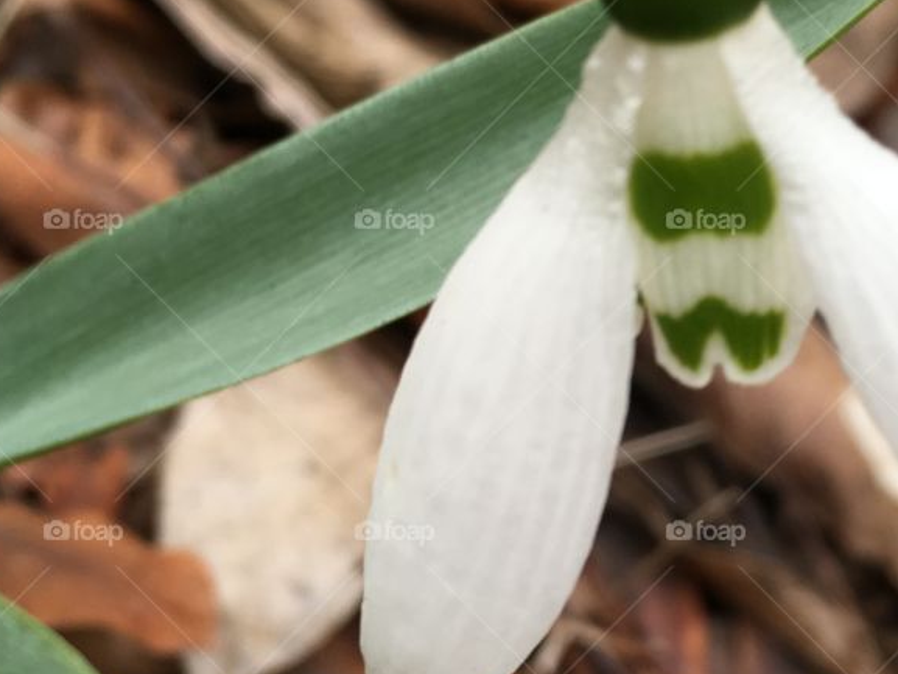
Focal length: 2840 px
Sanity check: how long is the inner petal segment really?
around 1.0cm
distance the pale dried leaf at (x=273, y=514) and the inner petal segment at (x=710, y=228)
around 5.2cm
